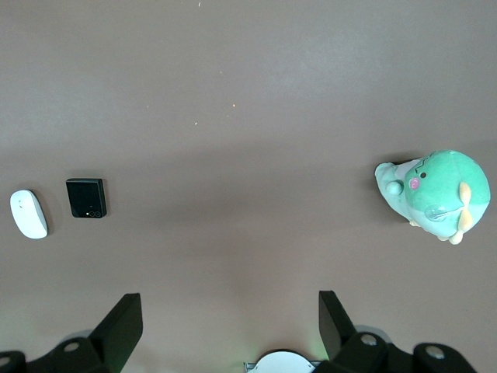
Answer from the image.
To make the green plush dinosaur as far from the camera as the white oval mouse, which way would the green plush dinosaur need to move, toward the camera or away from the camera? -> away from the camera
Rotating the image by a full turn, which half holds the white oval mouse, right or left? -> left
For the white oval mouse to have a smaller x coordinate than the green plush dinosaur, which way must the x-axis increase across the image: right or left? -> right
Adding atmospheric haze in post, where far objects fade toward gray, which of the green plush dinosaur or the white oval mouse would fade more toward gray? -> the white oval mouse
